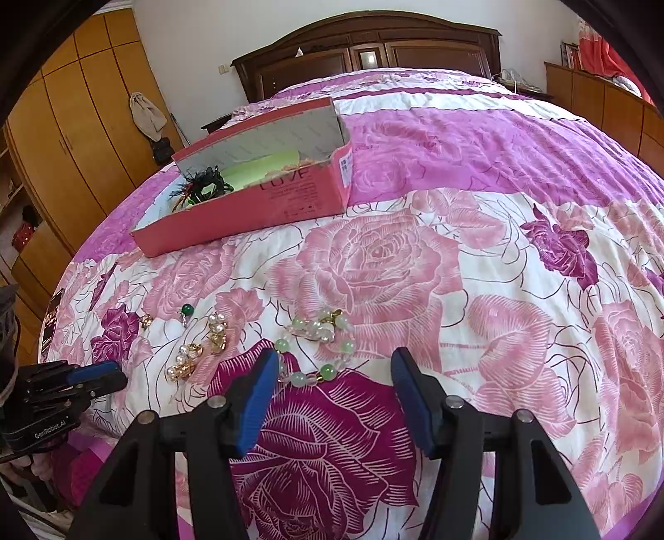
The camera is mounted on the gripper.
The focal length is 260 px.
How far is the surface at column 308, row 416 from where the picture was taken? 11.0 cm, roughly.
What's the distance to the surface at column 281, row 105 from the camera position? Approximately 106.1 cm.
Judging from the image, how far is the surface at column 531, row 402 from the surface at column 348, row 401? 8.8 cm or so.
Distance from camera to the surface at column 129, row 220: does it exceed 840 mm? no
